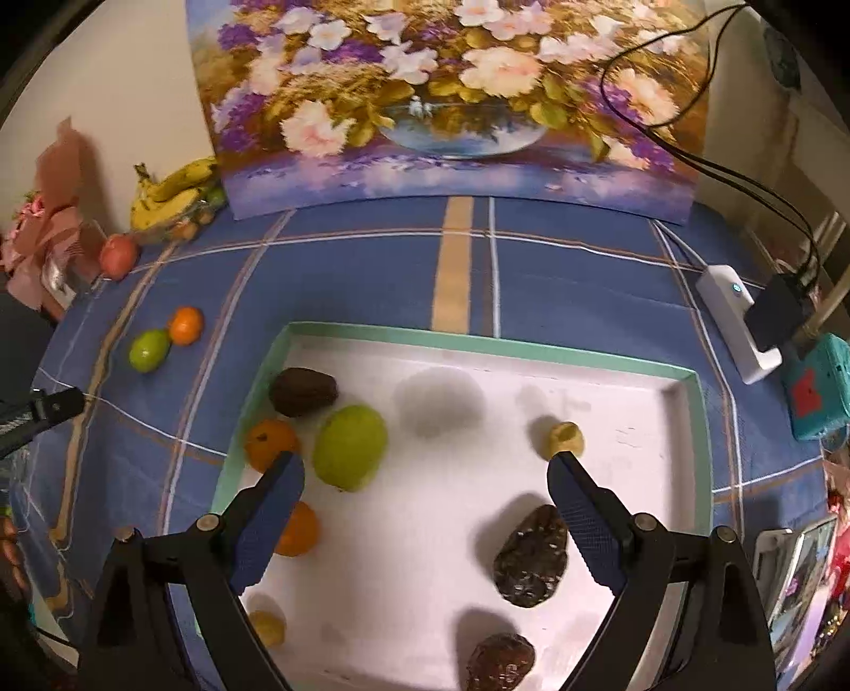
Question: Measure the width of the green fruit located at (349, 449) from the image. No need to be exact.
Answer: about 0.04 metres

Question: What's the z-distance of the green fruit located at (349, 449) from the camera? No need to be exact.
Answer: about 0.16 metres

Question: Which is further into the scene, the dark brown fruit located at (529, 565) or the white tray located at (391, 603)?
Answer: the white tray

